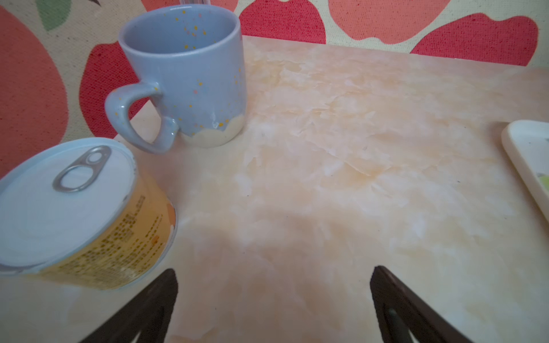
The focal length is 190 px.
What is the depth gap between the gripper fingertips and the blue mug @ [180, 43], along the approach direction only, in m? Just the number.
0.156
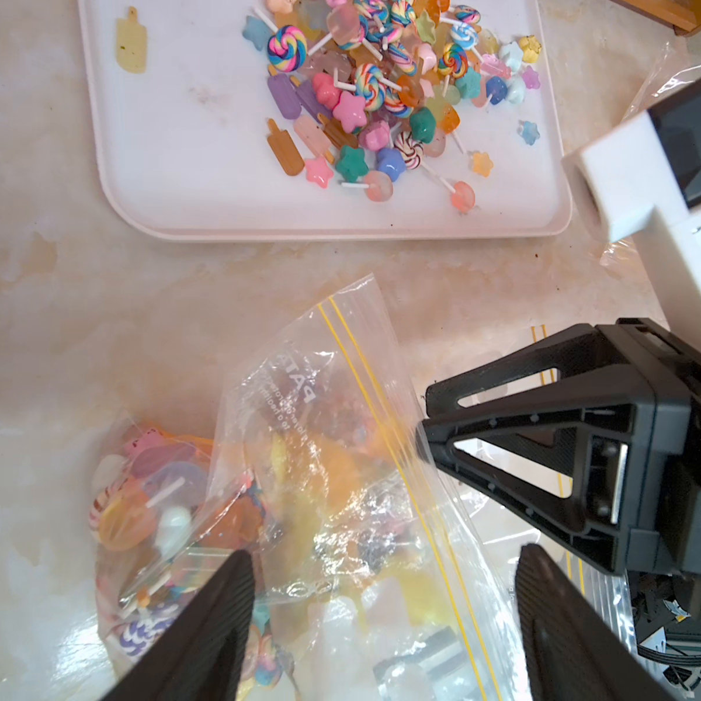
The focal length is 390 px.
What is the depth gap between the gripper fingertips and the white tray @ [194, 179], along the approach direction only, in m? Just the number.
0.198
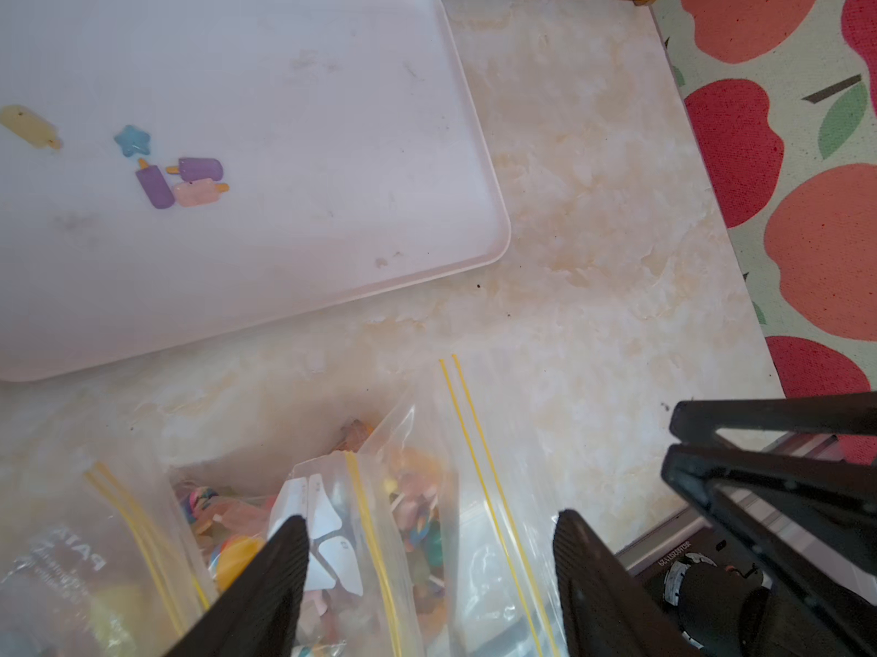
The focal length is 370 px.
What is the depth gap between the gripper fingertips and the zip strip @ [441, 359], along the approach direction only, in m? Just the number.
0.200
